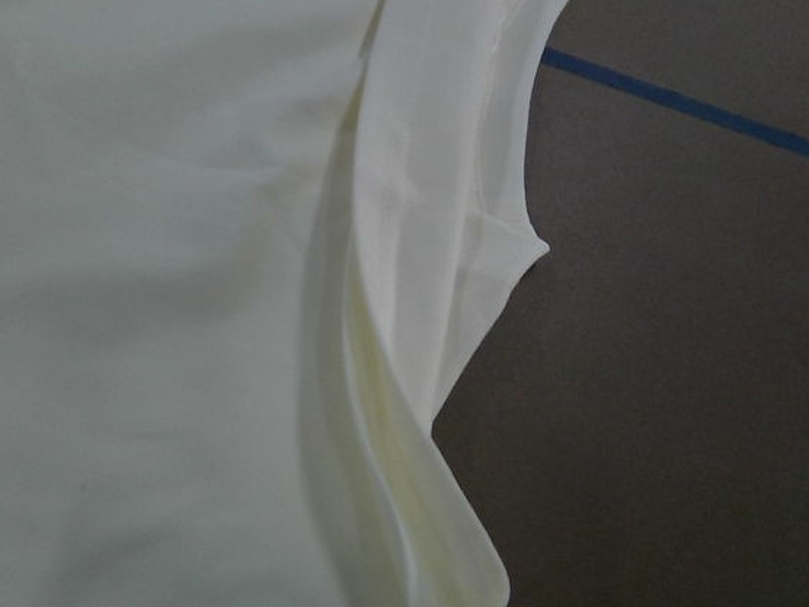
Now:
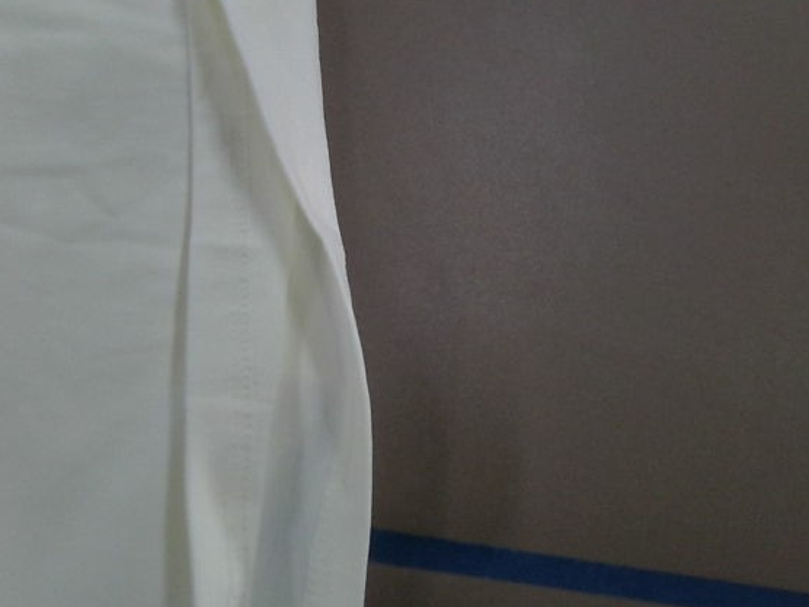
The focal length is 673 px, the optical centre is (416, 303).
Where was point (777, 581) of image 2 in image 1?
out of view
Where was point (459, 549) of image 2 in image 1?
[706, 108]
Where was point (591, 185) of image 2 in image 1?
out of view
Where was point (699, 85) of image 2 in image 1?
out of view
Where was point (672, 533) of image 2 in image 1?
out of view
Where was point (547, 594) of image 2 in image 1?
[768, 147]
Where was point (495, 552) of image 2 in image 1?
[731, 116]
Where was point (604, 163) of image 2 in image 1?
out of view
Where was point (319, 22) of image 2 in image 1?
out of view
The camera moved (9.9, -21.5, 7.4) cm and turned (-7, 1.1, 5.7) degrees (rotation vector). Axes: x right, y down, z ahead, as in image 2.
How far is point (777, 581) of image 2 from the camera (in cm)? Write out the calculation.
Match in image 1: out of view, so can't triangulate
Depth by eye ≈ 23.4 cm
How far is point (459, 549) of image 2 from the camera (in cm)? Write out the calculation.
Match in image 1: (706, 108)
Lens distortion: small
Corrected for the turn = (706, 108) rotated by (7, -1.1, -5.7) degrees = (678, -12)
Disparity in y = -12 - 549 = -561 px
Pixels from centre = -12 - 303 = -315 px
Depth = (focal length * move down - pixels from centre * move ahead) / disparity = (673 * (-21.5) - (-315) * 7.4) / (-561) = (-14469.5 - (-2331)) / (-561) = -12138.5 / (-561) = 21.6 cm
